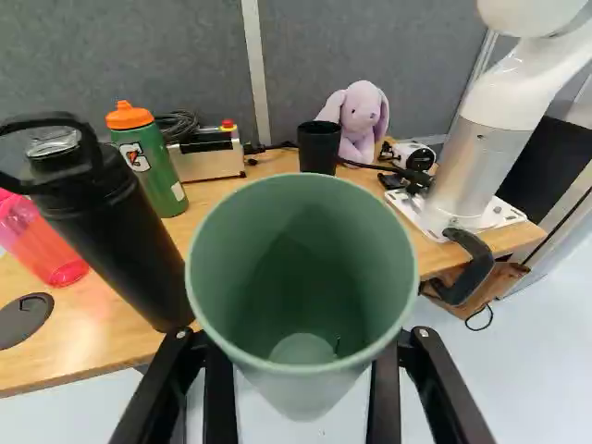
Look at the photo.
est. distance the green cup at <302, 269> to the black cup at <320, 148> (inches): 12.3
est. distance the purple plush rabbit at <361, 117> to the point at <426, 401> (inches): 23.7
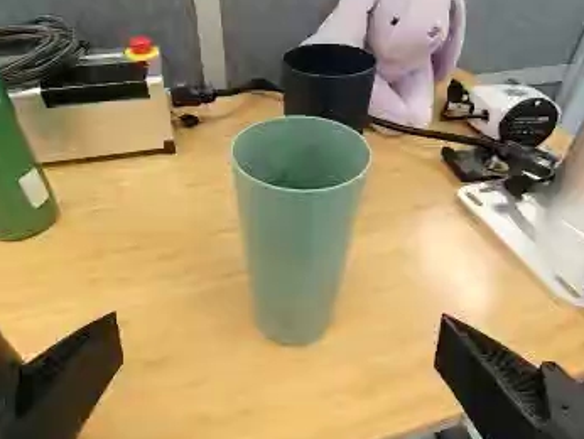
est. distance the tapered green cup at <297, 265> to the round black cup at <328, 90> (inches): 6.7
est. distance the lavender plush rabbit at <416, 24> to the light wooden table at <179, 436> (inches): 20.4
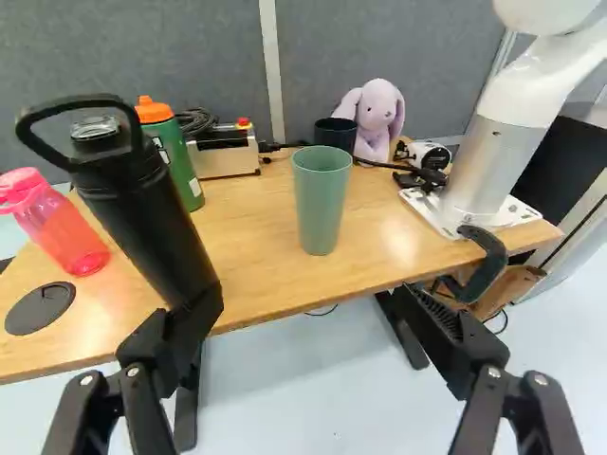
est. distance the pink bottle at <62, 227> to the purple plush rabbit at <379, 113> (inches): 26.0
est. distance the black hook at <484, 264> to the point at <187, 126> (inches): 26.7
